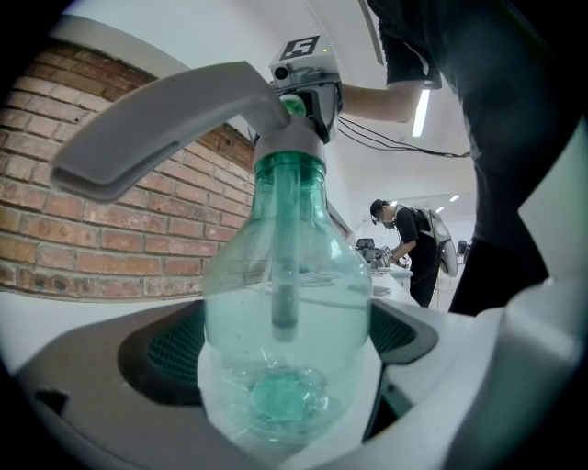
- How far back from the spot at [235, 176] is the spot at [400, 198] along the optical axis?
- 194 cm.
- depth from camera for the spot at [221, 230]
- 48 cm.
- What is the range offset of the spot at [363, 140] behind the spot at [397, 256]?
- 84 cm.
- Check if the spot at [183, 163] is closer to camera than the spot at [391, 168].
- Yep.
